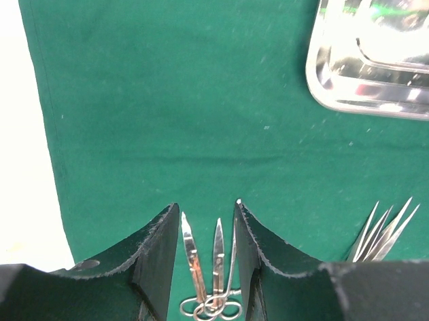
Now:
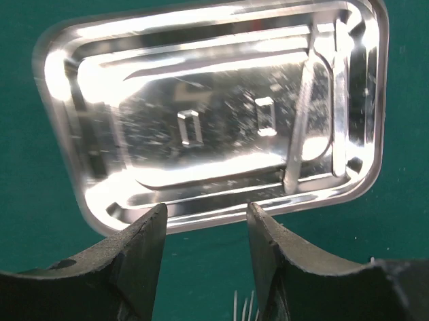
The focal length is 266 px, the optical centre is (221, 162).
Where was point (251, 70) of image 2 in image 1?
out of view
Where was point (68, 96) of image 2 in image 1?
out of view
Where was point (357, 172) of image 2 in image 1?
out of view
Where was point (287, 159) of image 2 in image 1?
out of view
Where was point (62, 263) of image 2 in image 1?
on the gripper
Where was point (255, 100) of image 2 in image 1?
out of view
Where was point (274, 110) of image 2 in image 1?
out of view
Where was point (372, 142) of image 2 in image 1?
out of view
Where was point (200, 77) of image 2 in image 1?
out of view
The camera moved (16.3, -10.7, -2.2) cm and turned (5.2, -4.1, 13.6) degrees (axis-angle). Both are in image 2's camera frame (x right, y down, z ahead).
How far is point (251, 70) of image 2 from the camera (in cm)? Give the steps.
Same point in image 1: out of view, so can't triangulate
Estimated depth ≈ 20.4 cm
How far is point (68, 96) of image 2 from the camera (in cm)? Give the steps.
Same point in image 1: out of view, so can't triangulate
Estimated depth ≈ 19.4 cm
